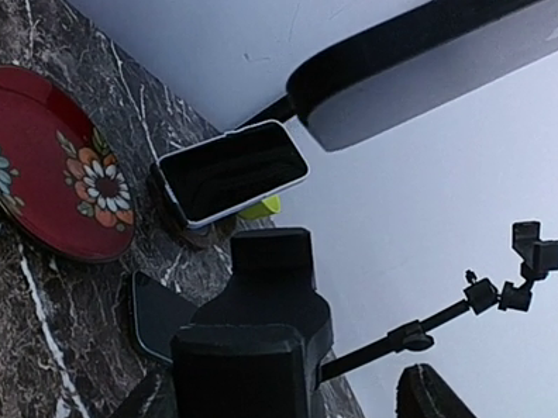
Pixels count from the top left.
width of the phone at (223, 175)?
[A] 7.6 centimetres
[B] 13.2 centimetres
[C] 39.5 centimetres
[D] 22.8 centimetres
A
Tell me the distance between the camera and the phone at (223, 175).
[A] 12.4 centimetres
[B] 45.8 centimetres
[C] 23.8 centimetres
B
